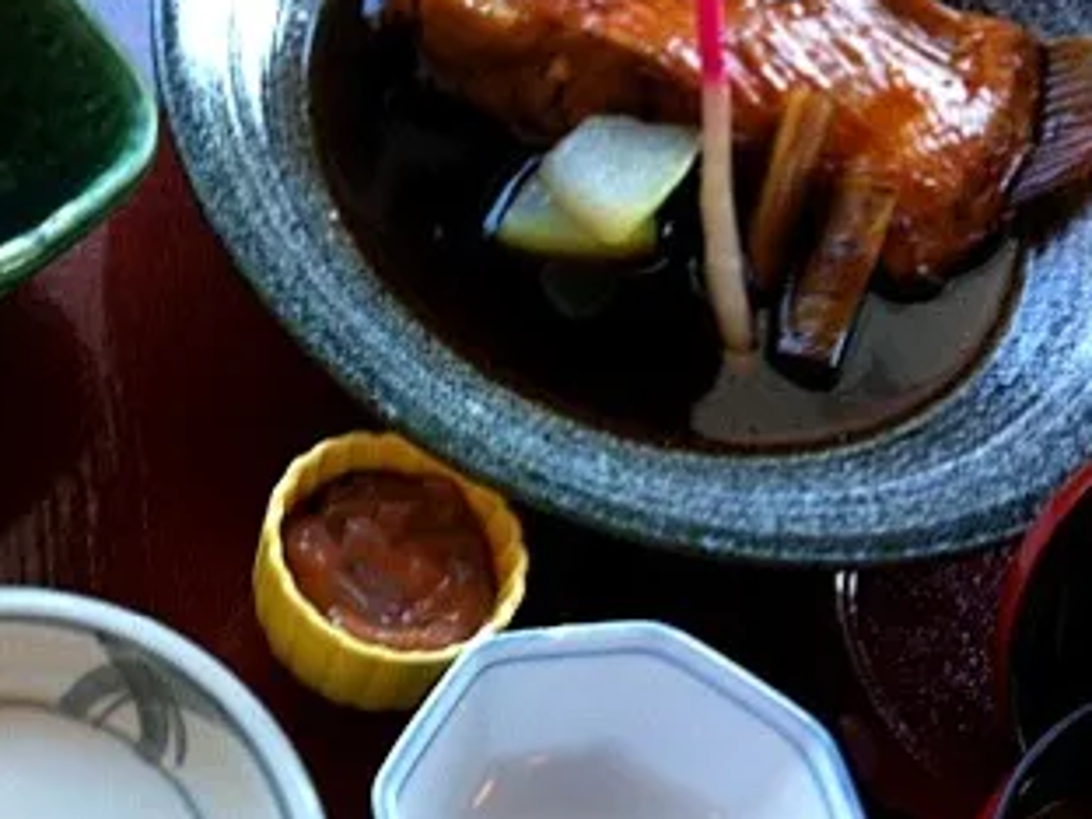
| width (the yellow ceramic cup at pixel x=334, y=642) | 0.048 metres |
